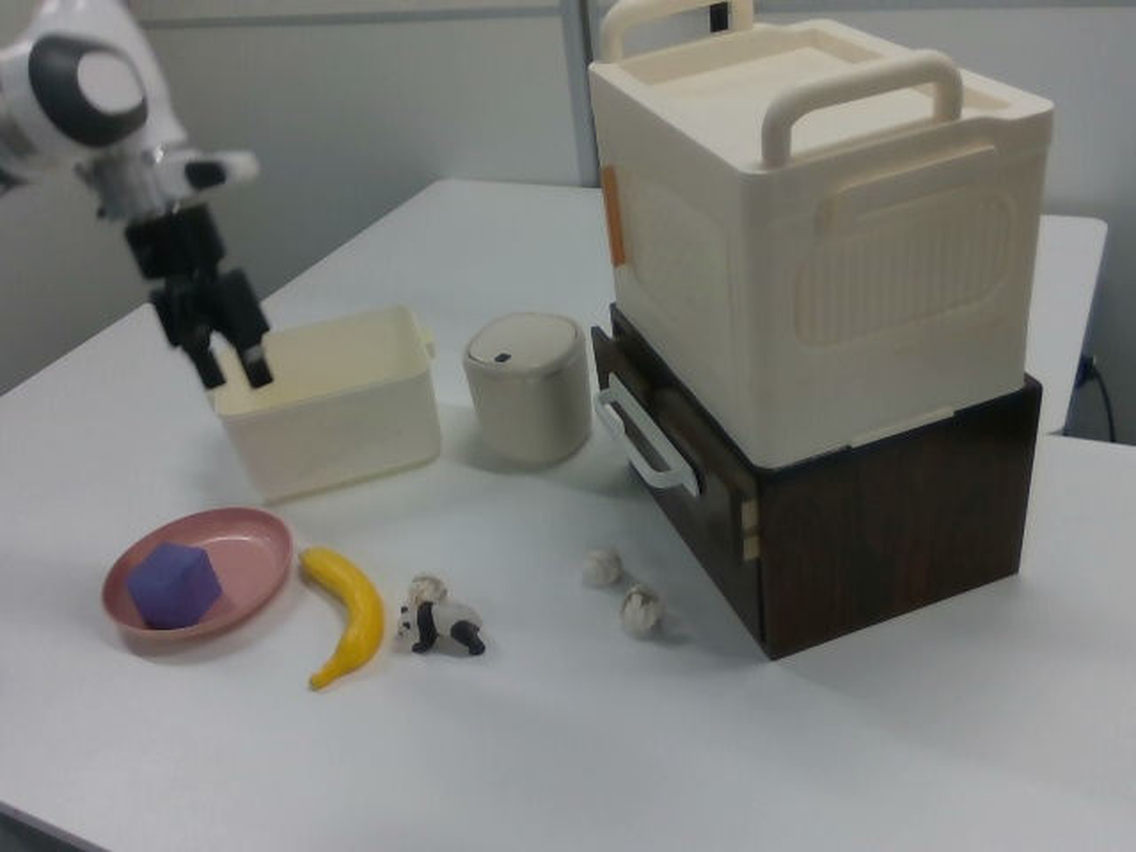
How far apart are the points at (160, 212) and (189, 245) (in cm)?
3.5
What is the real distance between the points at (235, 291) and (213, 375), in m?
0.134
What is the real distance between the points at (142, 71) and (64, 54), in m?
0.098
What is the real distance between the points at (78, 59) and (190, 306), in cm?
22.0
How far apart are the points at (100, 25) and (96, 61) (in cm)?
6.2
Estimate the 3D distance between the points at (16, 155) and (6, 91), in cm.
5.0
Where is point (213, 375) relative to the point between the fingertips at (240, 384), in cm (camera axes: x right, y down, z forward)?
-3.4, -0.9, 2.9
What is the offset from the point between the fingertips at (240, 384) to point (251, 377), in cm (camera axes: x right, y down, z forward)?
2.3, -0.4, -4.5
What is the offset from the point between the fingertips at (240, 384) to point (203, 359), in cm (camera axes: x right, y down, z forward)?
-4.1, -2.4, 2.2
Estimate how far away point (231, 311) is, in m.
0.904
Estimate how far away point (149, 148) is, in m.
0.884
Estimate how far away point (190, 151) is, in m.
0.891
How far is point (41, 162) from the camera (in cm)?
81.9
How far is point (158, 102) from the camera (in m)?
0.897
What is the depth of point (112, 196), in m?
0.892
